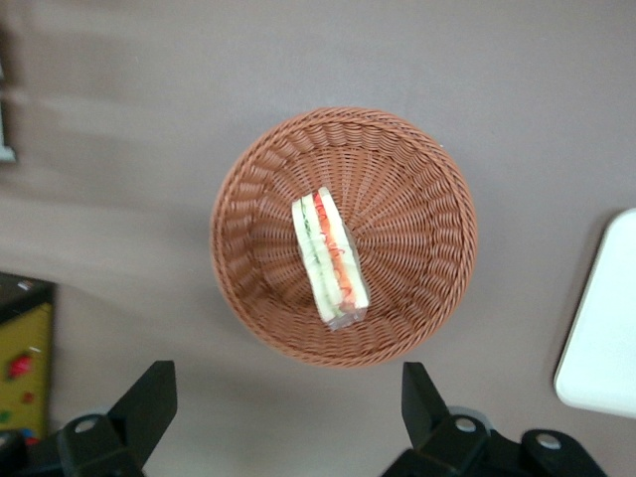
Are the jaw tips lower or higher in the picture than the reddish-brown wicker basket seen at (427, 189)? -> Lower.
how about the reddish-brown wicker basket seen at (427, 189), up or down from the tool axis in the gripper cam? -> Up.
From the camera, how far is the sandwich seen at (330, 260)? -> Approximately 38.5 cm.
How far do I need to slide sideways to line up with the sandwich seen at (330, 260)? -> 2.3 cm right.
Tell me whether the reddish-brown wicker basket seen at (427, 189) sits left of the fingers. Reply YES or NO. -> NO.
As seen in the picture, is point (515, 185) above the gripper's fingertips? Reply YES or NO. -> YES.
